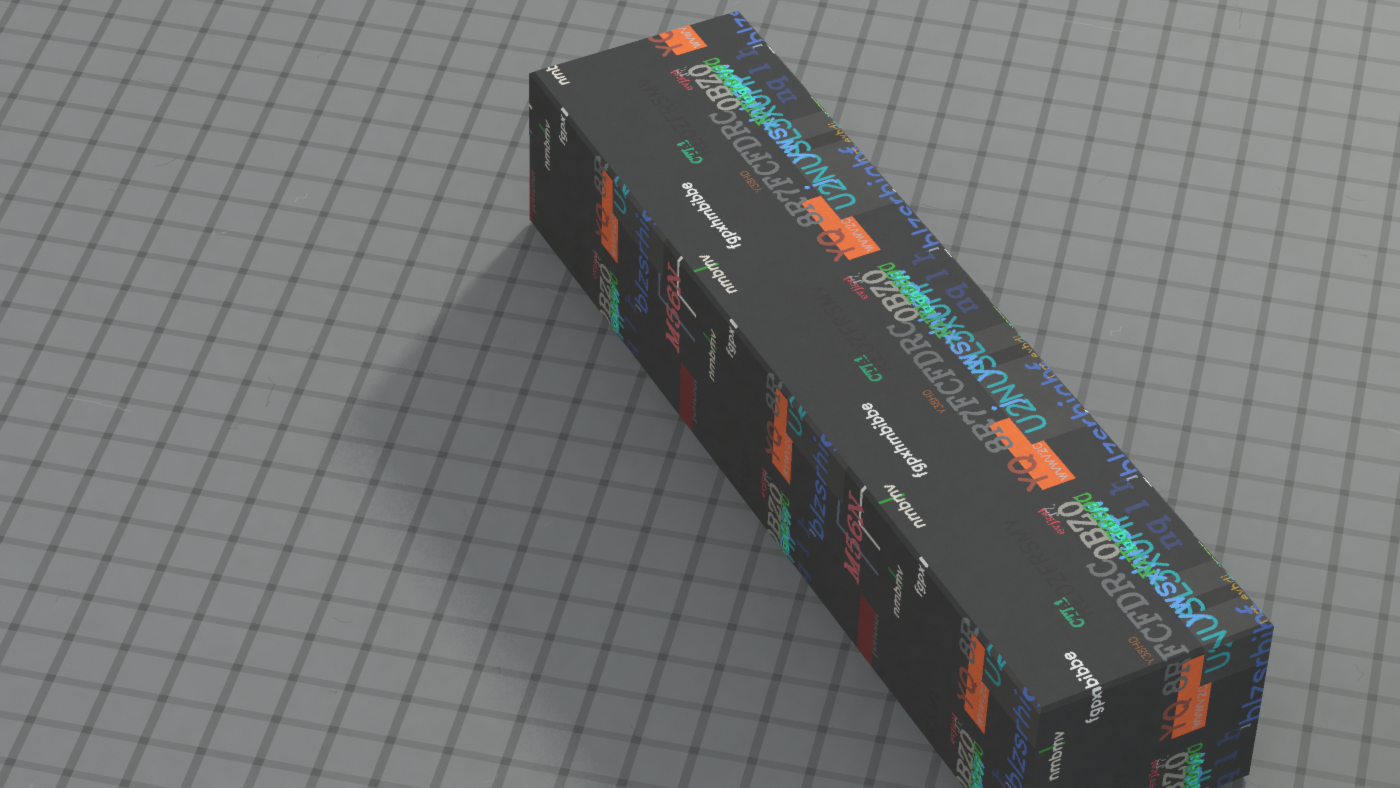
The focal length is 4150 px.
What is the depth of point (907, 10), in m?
0.934
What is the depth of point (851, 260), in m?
0.806
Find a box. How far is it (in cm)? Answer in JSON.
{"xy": [892, 424], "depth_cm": 77.1}
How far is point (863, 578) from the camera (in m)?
0.770
